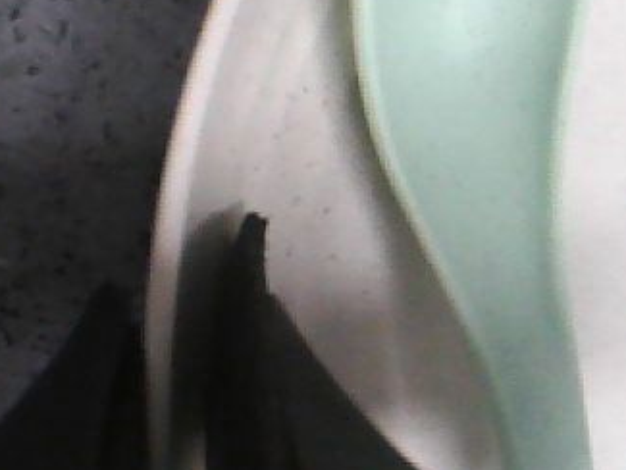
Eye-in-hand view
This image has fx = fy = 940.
Operator: Tell me the depth offset from pixel column 10, row 447 to pixel column 372, row 162.
1: 0.039 meters
2: 0.068 meters
Robot: 2
Operator: which one is more distant pixel column 415, row 336 or pixel column 309, row 388
1: pixel column 309, row 388
2: pixel column 415, row 336
Robot: 2
Operator: How far is pixel column 536, row 355 from where the picture was taken?
1: 0.047 meters
2: 0.163 meters
3: 0.087 meters
Robot: 2
Operator: Pixel column 582, row 368 is how far from the camera?
1: 0.069 meters
2: 0.168 meters
3: 0.263 meters
4: 0.108 meters
Robot: 2
